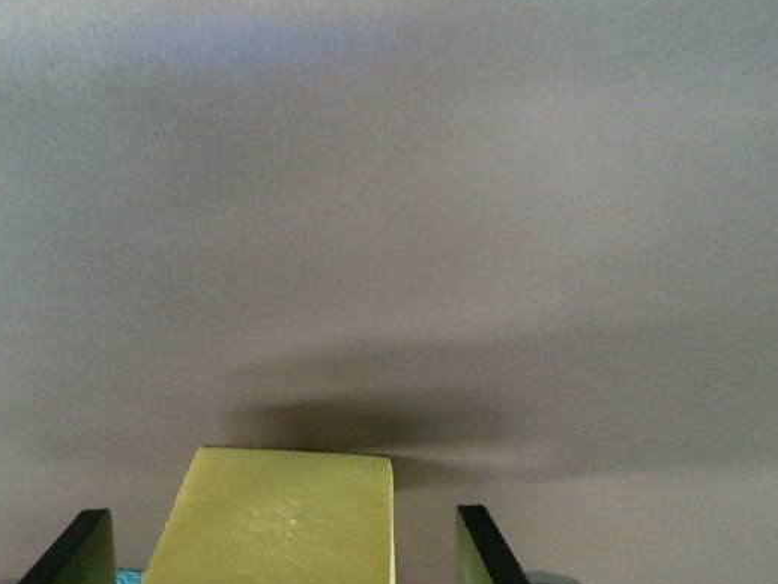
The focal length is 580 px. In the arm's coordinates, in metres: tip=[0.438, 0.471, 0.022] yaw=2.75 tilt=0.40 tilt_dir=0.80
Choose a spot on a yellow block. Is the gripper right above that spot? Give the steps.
Yellow block: pixel (272, 566)
Going straight down, the gripper lands at: (286, 517)
Gap right in the picture ≈ 0.001 m
Gap up in the picture ≈ 0.004 m
Picture right, in the arm's axes = (cos(yaw), sin(yaw)) = (cos(2.75), sin(2.75)) = (-0.924, 0.382)
Picture up, in the arm's axes = (-sin(yaw), cos(yaw)) = (-0.382, -0.924)
Move = gap right × picture right + gap up × picture up = 0.001 × (-0.924, 0.382) + 0.004 × (-0.382, -0.924) = (-0.002, -0.003) m
Target = tip + move = (0.438, 0.471) + (-0.002, -0.003) = (0.436, 0.468) m
Length of the move = √((-0.002)² + (-0.003)²) = 0.004 m
Lined up (within 0.02 m)? 0.004 < 0.02, so yes
